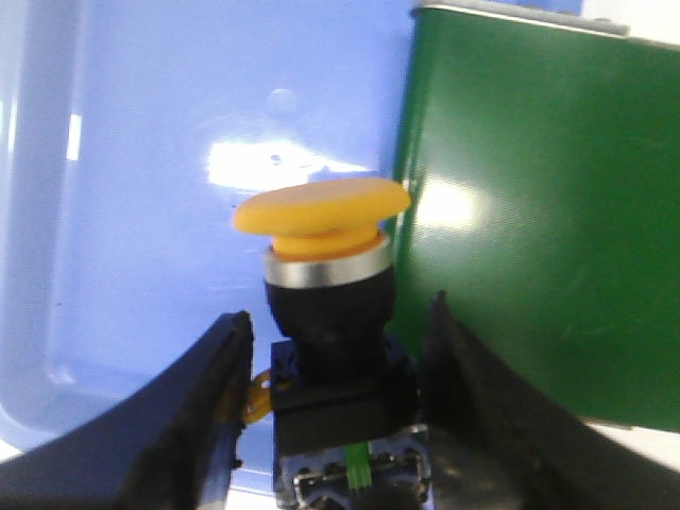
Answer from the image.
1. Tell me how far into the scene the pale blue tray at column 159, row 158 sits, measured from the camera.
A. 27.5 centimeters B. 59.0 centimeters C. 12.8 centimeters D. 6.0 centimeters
A
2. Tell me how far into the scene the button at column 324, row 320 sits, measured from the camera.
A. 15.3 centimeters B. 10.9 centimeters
B
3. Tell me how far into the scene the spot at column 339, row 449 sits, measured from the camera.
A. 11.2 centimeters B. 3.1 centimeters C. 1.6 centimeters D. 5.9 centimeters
A
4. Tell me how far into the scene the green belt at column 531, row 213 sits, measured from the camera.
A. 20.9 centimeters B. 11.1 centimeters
A
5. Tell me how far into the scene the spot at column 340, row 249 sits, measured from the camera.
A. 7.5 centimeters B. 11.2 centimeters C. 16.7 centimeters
B
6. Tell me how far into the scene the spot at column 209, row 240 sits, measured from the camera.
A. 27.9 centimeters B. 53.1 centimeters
A
